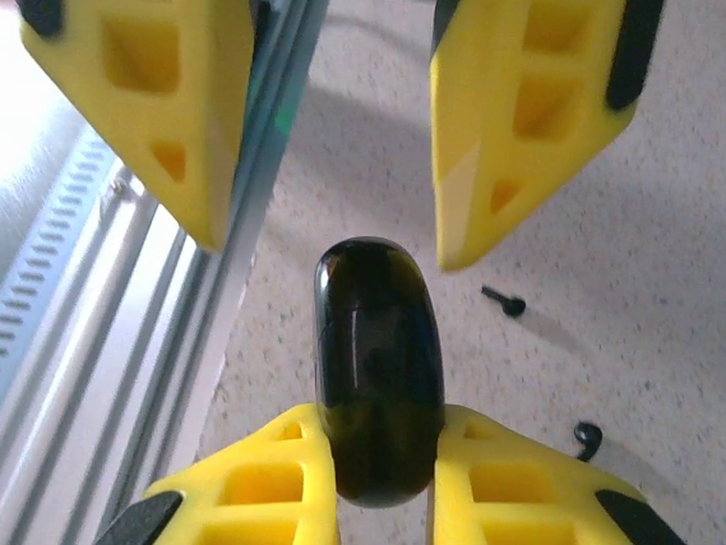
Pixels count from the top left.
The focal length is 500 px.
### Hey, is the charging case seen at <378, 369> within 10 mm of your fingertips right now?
No

